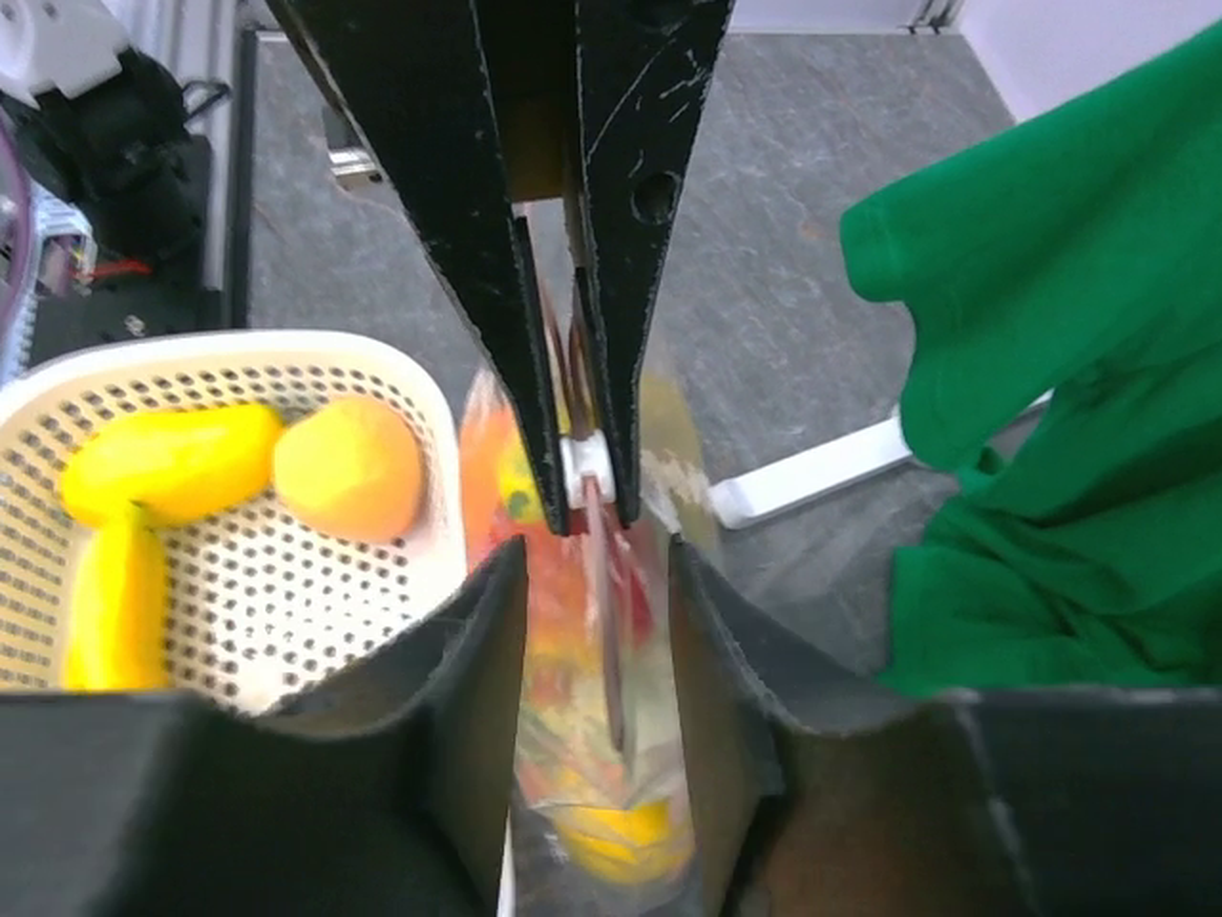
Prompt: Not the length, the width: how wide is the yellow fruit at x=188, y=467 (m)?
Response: Probably around 0.063 metres.

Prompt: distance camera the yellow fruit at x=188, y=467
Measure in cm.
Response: Looks like 40.3 centimetres.

